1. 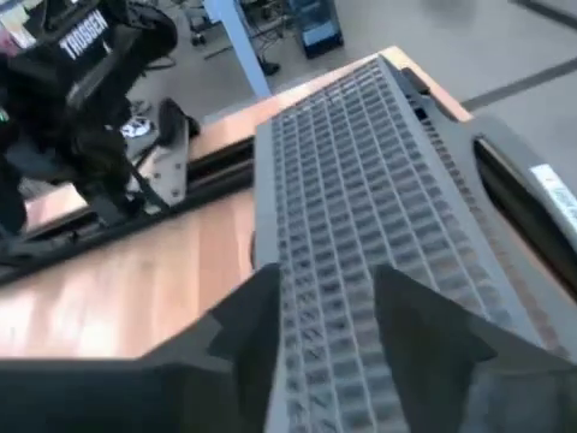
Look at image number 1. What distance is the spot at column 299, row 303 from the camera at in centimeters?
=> about 21.5 centimetres
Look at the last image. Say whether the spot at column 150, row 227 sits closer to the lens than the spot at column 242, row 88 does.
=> yep
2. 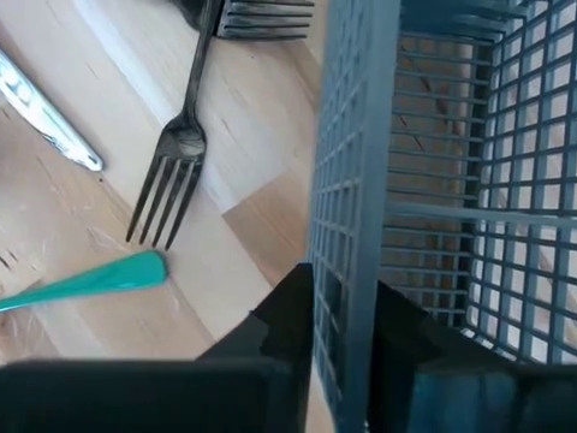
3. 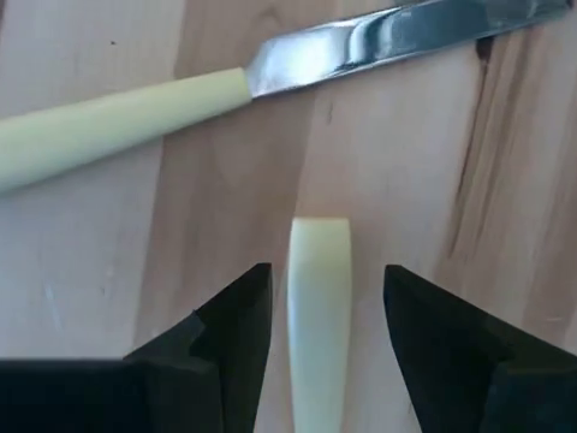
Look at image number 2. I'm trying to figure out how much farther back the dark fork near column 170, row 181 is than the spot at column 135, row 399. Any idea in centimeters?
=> about 17.0 centimetres
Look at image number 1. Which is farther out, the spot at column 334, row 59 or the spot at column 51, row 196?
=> the spot at column 334, row 59
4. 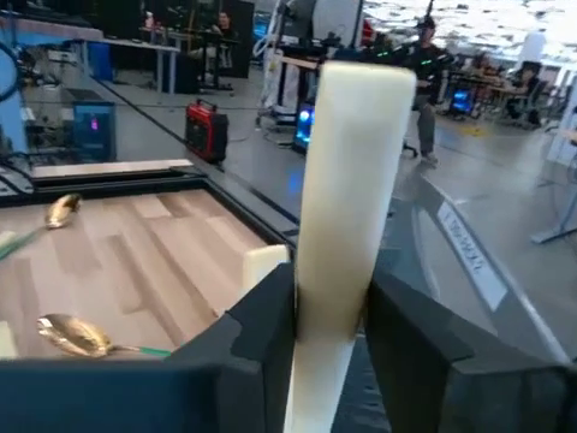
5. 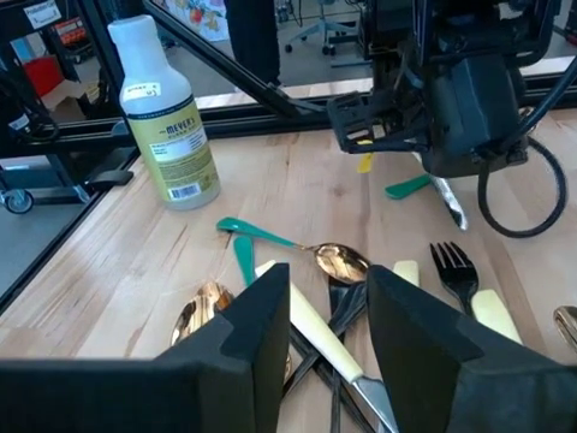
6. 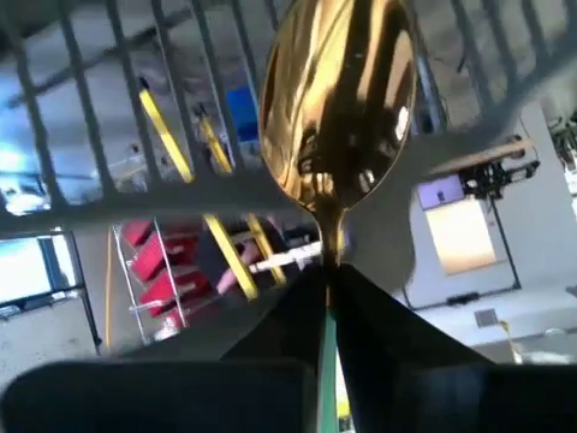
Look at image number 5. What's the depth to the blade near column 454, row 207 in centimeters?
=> about 35.5 centimetres
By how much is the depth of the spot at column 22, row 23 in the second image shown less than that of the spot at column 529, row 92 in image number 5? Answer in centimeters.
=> 28.5 centimetres
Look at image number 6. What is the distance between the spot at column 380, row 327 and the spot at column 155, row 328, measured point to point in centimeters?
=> about 353.4 centimetres
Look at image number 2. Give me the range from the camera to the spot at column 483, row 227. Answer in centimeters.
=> about 20.2 centimetres
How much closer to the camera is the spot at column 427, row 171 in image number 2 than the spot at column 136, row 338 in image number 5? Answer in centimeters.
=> 9.0 centimetres
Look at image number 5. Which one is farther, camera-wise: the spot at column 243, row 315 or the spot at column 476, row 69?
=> the spot at column 476, row 69
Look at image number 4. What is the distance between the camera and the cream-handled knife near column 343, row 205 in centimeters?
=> about 8.1 centimetres
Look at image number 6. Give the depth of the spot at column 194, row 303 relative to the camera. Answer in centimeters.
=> about 341.1 centimetres
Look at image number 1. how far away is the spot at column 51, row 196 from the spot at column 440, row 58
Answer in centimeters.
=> about 179.7 centimetres
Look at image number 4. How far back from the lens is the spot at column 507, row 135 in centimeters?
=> about 540.6 centimetres
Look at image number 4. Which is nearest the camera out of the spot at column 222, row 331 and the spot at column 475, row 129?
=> the spot at column 222, row 331
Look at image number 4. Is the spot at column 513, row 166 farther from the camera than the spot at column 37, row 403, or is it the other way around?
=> the spot at column 513, row 166
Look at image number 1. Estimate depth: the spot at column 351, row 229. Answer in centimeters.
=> about 22.8 centimetres
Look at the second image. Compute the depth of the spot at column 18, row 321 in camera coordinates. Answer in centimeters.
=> about 20.1 centimetres
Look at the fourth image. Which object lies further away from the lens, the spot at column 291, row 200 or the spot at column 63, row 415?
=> the spot at column 291, row 200
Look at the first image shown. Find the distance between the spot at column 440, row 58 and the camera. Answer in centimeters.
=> about 183.4 centimetres
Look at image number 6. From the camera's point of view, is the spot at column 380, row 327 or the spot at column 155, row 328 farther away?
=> the spot at column 155, row 328
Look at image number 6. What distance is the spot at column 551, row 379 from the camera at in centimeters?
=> about 3.5 centimetres
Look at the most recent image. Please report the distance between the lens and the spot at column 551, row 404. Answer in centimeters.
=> about 3.5 centimetres
